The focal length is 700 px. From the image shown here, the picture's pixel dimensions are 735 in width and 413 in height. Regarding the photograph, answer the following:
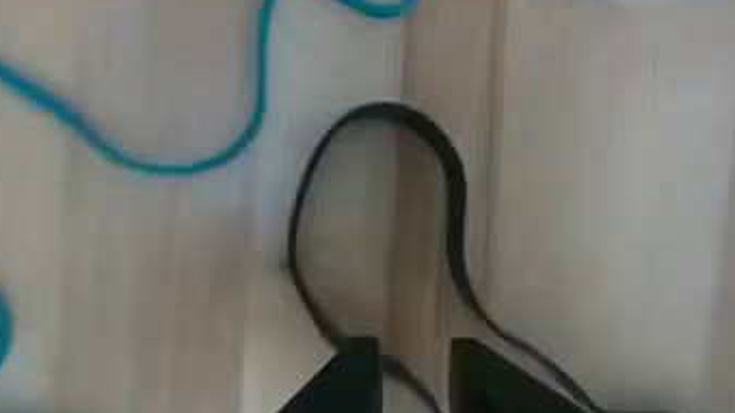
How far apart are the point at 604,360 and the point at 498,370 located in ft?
0.282

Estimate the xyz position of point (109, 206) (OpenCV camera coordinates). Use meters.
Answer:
(-0.059, 0.000, 0.162)

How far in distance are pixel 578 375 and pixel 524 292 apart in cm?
2.4

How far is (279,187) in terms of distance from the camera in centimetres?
16.4

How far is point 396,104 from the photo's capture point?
0.165m

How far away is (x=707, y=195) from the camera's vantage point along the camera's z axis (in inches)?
6.62

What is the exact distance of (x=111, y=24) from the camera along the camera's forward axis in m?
0.162

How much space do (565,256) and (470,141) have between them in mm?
35

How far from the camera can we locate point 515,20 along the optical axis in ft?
0.545

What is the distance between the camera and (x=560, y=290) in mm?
167

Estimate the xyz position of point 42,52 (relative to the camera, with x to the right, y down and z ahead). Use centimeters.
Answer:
(-7.4, -3.5, 16.1)

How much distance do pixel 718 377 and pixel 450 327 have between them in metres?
0.067

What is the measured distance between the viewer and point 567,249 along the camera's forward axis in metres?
0.167

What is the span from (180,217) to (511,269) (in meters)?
0.078

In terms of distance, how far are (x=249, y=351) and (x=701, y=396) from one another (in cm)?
10.9

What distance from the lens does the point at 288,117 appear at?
164 millimetres

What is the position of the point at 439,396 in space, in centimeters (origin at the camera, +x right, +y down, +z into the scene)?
(1.7, 4.5, 16.5)

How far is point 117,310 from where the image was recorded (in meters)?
0.162
